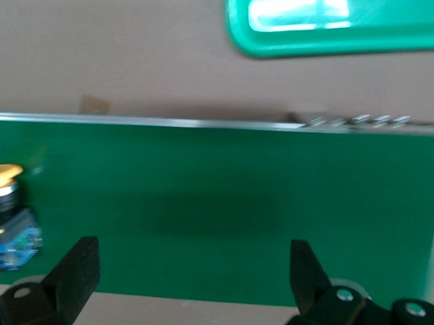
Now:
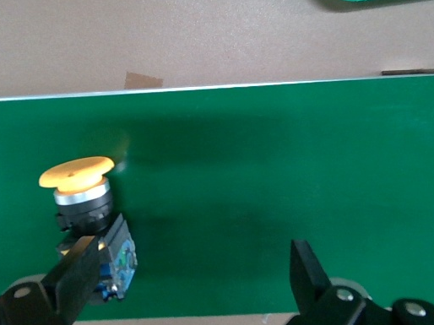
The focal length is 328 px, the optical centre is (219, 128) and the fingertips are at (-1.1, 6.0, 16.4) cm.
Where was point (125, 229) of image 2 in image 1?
[30, 219]
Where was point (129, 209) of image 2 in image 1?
[38, 204]
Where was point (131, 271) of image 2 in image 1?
[32, 251]
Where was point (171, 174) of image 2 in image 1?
[83, 182]
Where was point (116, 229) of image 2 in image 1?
[19, 219]
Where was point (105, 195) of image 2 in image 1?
[11, 194]
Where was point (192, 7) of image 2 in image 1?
[134, 47]
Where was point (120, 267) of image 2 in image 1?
[17, 247]
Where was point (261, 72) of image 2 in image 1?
[192, 102]
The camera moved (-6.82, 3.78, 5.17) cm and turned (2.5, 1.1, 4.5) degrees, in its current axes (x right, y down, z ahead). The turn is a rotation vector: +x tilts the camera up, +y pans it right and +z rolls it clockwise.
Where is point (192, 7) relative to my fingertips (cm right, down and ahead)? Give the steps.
Match in image 1: (134, 47)
Lens distortion: small
Without the rotation = (134, 47) rotated by (-2.5, -1.1, -4.5) degrees = (123, 69)
Parallax in x = 123 - 192 = -69 px
Pixels from centre = 123 - 219 = -96 px
Depth = (focal length · move right - pixels from centre · move ahead) / parallax = (328 · (-6.82) - (-96) · 5.17) / (-69) = (-2236.96 - (-496.32)) / (-69) = -1740.64 / (-69) = 25.2 cm
Right of the camera = (x - centre x) · depth / focal length = (192 - 219) · 25.2 / 328 = -2.1 cm
Down from the camera = (y - centre y) · depth / focal length = (7 - 128) · 25.2 / 328 = -9.3 cm
Offset = (right, down, depth) - fingertips = (-2.1, -9.3, 25.2) - (-1.1, 6.0, 16.4) = (-1.0, -15.3, 8.8) cm
Would closing now pinch that exact spot? no
